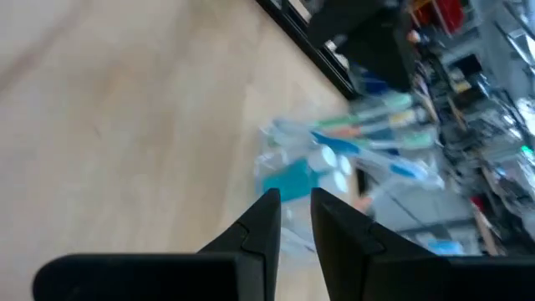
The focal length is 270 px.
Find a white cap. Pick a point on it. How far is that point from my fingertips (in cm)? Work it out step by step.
Where the fingertips would meet: at (294, 197), depth: about 10.9 cm
White cap: at (322, 162), depth: about 26.9 cm
Ahead = object depth - fingertip depth = 26.9 - 10.9 = 16.0 cm
Right of the fingertips: about 4.3 cm
Down from the fingertips: about -0.7 cm
Straight-line distance = sqrt(ahead^2 + right^2 + down^2) = sqrt(16.0^2 + 4.3^2 + (-0.7)^2) = 16.6 cm
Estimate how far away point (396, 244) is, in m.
0.06
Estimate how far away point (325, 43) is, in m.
0.18
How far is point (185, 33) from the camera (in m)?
0.32
